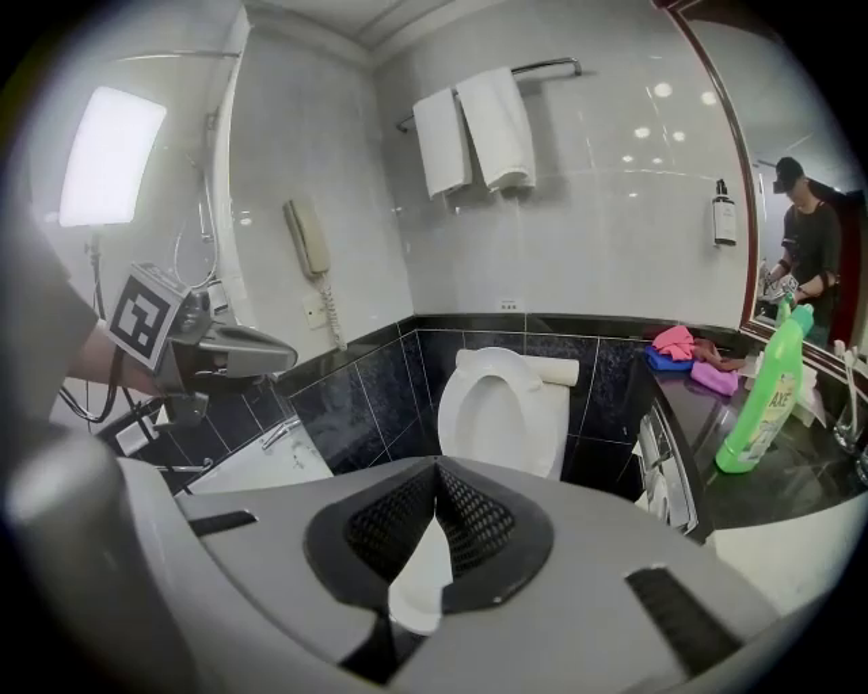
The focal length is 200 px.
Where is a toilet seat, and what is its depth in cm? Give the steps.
Pixel: (492, 362)
Endpoints: (443, 395), (551, 419)
Size in the image = √((551 − 443)² + (419 − 395)²) = 111 px
Real size ≈ 29.9 cm
Distance = focal length × real size ÷ size in the image = 200 × 29.9 ÷ 111 = 53.9 cm
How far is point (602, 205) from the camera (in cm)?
38.5
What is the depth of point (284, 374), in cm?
45.6
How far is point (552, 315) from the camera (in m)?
0.58
